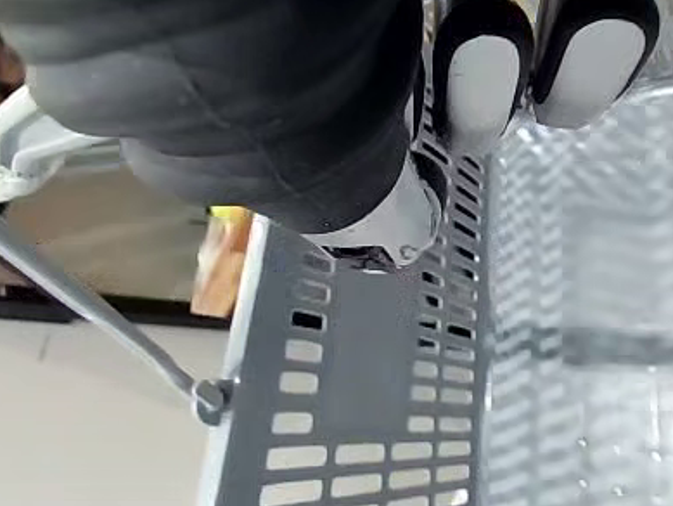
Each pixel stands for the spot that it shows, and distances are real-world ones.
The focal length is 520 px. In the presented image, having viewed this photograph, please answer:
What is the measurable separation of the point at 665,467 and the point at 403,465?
0.413 feet

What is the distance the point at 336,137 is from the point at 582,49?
4.8 cm

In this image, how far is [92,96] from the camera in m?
0.059

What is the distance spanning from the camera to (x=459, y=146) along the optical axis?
108mm

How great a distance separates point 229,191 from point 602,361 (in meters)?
0.263

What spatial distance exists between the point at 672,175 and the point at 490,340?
13.9cm

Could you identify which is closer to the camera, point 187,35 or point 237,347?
point 187,35

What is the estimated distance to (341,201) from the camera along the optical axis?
0.090 metres

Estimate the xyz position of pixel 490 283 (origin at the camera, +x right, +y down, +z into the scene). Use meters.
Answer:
(0.096, 0.018, 0.323)

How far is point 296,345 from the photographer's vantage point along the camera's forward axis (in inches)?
8.05

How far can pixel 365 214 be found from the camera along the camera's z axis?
101mm

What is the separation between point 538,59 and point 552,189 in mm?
239

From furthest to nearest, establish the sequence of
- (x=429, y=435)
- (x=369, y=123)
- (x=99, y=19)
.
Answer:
(x=429, y=435), (x=369, y=123), (x=99, y=19)

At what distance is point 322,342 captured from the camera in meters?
0.215

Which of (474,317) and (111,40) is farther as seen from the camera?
(474,317)

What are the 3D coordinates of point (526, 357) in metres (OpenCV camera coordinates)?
(0.111, 0.060, 0.302)

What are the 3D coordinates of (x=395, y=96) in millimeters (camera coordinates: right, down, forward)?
(8, -22, 71)

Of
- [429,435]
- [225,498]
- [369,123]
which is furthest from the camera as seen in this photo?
[429,435]

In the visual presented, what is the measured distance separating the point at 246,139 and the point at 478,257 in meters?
0.272

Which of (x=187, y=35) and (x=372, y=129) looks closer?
(x=187, y=35)

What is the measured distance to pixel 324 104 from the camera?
65 millimetres

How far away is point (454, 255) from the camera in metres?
0.299

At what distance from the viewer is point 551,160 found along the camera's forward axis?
0.314 metres
